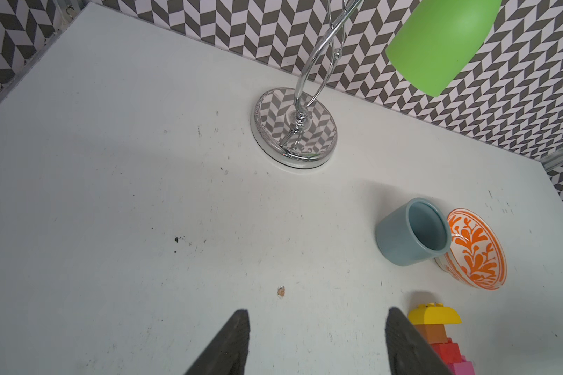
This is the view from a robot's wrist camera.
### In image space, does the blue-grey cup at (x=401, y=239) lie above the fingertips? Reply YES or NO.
YES.

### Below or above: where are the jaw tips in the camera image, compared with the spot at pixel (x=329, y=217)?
Below.

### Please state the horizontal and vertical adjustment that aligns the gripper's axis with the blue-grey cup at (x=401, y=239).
126 mm right and 118 mm down.

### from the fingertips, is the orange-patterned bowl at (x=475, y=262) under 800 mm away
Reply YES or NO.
YES.

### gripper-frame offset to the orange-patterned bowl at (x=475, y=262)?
275 mm right, 195 mm down and 225 mm forward.

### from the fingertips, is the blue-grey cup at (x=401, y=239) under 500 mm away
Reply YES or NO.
YES.

